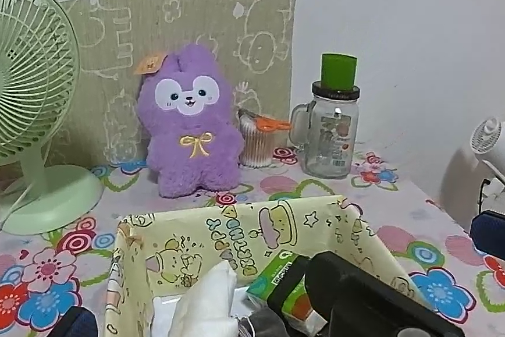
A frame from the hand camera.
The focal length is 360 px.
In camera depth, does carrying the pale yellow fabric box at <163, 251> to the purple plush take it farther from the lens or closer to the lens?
Farther
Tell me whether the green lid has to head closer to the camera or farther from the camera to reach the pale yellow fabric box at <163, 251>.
Closer
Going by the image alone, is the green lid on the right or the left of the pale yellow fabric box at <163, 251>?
Right
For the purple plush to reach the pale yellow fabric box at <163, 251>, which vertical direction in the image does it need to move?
Down
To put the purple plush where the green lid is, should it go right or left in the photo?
Right
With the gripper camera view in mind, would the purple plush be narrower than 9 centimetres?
Nope
